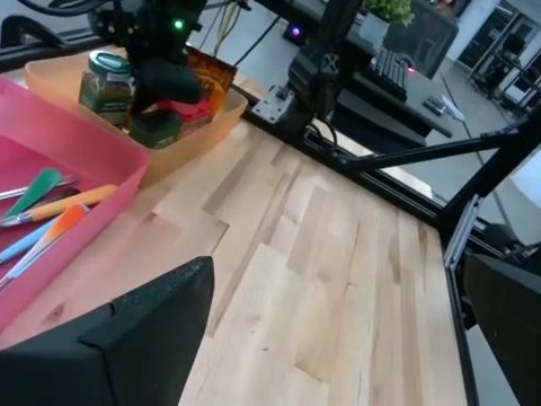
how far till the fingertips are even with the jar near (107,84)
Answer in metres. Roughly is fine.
About 0.34 metres.

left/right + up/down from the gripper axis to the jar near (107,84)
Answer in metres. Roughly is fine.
Move the gripper 0.24 metres left and 0.05 metres up.

